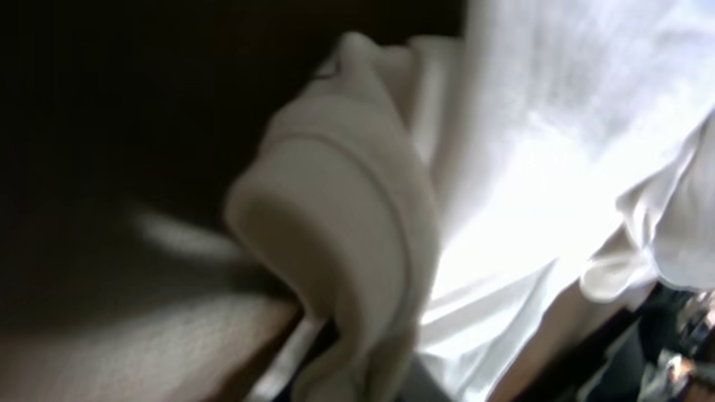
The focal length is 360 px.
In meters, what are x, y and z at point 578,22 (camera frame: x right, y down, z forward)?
(0.067, -0.056, 0.111)

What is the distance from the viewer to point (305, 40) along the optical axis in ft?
0.226

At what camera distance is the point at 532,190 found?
134mm

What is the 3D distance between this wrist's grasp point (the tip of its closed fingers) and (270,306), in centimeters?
2.4

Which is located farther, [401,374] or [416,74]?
[416,74]

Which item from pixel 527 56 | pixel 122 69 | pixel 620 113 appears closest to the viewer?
pixel 122 69

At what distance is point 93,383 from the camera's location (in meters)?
0.077

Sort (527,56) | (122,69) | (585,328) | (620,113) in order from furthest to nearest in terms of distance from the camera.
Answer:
(585,328), (620,113), (527,56), (122,69)

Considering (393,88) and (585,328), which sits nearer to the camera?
(393,88)

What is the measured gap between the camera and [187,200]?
0.070m

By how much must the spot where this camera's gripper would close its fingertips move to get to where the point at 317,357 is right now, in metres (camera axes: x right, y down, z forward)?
(-0.007, -0.005, -0.028)

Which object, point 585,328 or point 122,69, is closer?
point 122,69

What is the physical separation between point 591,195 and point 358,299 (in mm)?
140

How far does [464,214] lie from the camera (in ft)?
0.384

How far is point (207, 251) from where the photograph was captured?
0.255 feet

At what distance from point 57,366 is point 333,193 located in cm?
6.5

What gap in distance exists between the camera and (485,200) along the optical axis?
0.394ft

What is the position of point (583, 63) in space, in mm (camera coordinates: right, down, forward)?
(75, -47, 122)

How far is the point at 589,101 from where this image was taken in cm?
13.3

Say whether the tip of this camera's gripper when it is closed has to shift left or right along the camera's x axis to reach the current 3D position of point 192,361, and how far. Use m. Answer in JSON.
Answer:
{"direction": "left", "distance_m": 0.041}

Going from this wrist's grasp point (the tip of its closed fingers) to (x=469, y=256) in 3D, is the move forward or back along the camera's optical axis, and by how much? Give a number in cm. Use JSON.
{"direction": "forward", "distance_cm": 3.5}

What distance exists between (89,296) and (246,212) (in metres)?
0.032

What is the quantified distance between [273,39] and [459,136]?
0.059 metres

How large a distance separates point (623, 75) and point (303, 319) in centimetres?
14.9

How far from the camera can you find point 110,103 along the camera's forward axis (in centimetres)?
5.5

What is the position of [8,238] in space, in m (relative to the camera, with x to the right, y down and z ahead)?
(-0.055, 0.006, 0.056)

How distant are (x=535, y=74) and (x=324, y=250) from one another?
0.084 m
